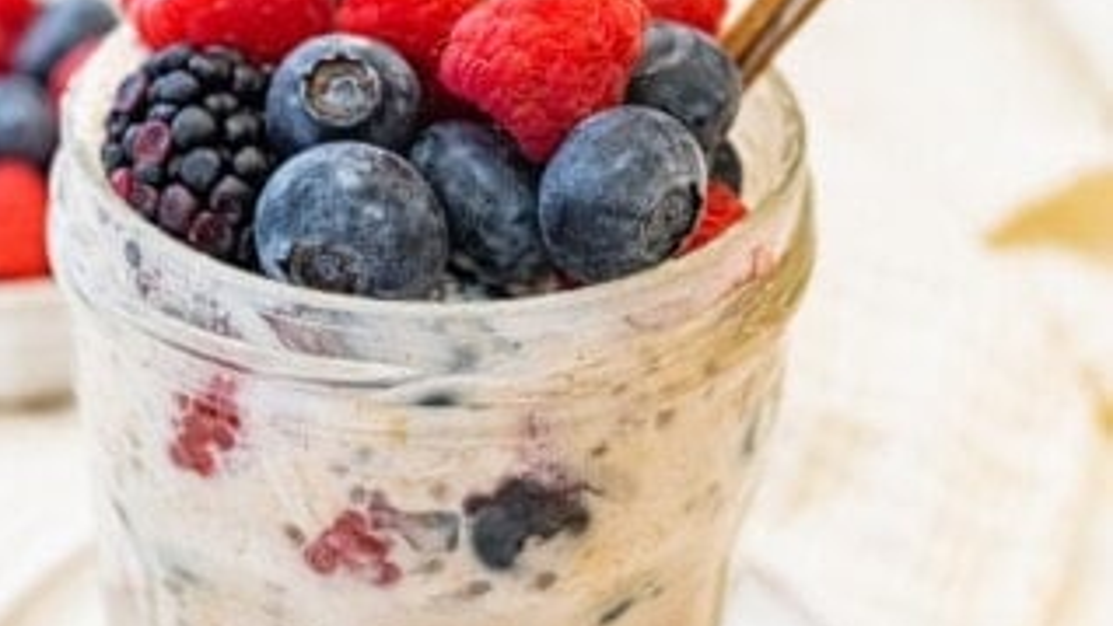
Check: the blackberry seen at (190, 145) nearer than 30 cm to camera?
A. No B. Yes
A
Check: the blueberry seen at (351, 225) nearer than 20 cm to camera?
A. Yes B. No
B
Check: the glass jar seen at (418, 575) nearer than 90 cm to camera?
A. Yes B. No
A
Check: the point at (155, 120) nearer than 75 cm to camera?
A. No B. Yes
B
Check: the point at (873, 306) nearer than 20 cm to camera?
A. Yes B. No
B
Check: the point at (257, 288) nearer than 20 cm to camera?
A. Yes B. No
B
